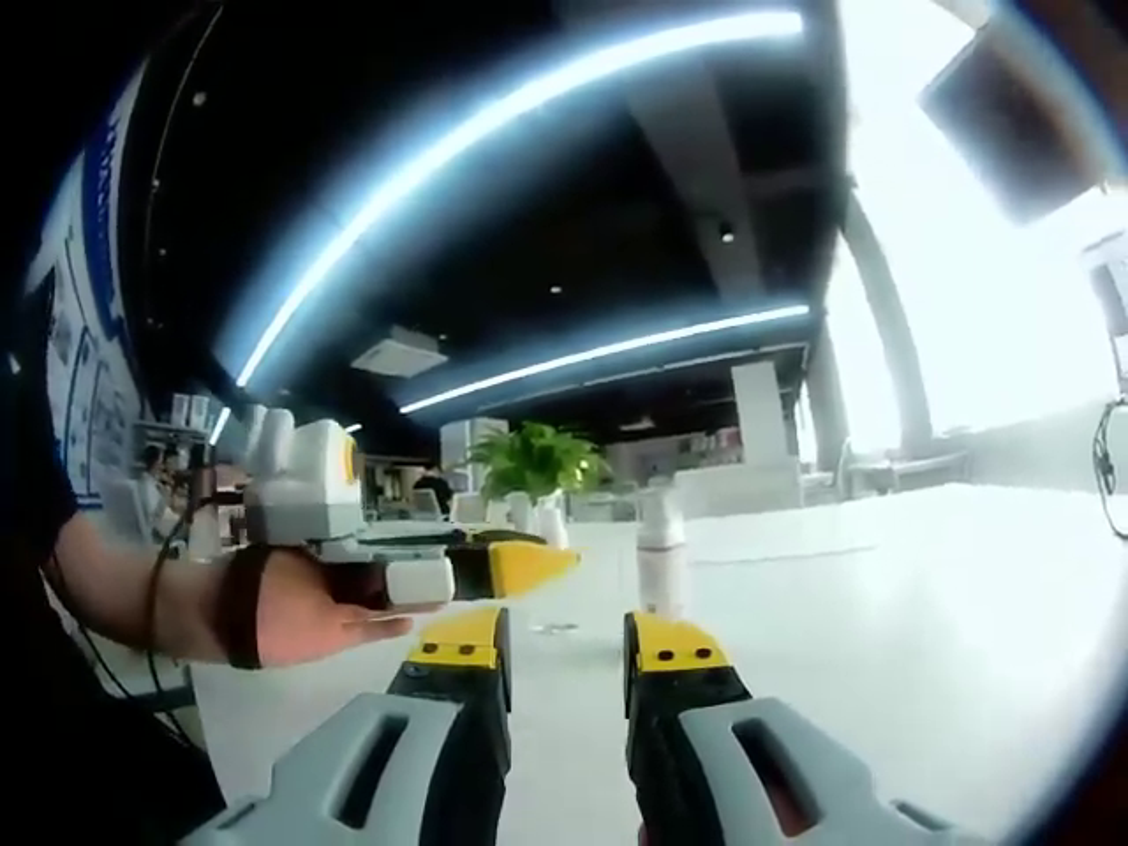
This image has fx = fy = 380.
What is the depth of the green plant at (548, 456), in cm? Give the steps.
True size ~ 29.3 cm
Opposite edges: (486, 472), (594, 445)
Size in the image = sqrt((594 - 486)**2 + (472 - 445)**2) = 111 px
Depth = focal length * true size / size in the image = 380 * 29.3 / 111 = 100.3 cm
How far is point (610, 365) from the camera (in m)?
4.57
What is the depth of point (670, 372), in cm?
483.1
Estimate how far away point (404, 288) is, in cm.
283.5
